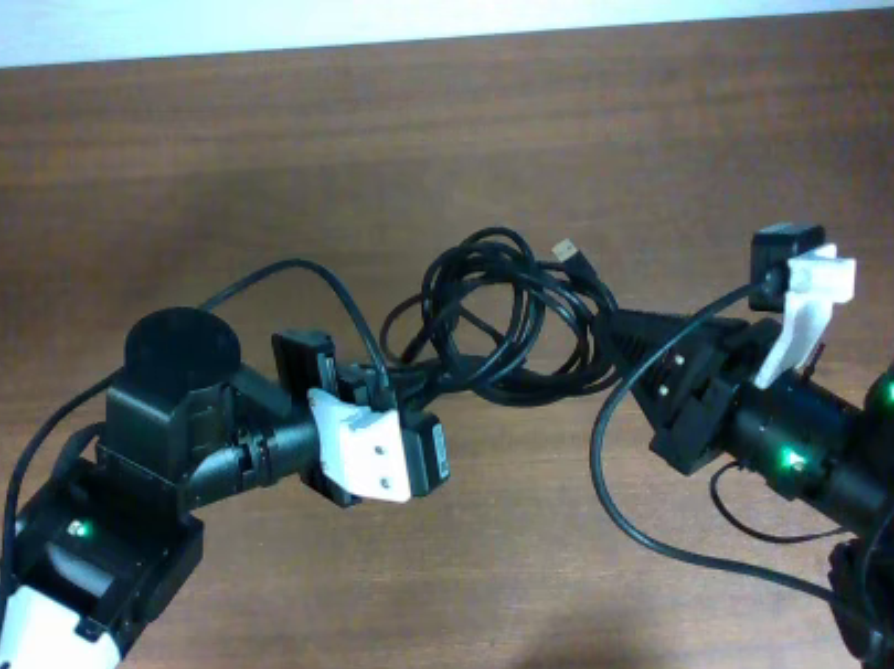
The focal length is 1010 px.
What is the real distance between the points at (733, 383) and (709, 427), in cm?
2.8
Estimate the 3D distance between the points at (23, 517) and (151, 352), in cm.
11.3
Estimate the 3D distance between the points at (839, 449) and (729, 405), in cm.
5.8
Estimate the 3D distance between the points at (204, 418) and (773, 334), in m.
0.321
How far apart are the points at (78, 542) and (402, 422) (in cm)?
20.2
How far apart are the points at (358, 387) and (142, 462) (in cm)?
13.6
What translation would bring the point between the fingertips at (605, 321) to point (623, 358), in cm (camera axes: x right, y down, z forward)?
0.7, 2.3, -1.2
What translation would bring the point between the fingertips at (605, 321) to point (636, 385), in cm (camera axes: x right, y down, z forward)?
1.3, 3.9, -1.9
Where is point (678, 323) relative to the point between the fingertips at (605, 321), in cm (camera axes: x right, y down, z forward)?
3.2, 0.4, -3.6
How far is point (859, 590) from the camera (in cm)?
47.0
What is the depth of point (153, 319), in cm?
50.0
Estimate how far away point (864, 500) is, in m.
0.505
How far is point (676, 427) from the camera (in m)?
0.554
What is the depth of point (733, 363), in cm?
55.8
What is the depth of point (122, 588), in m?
0.485
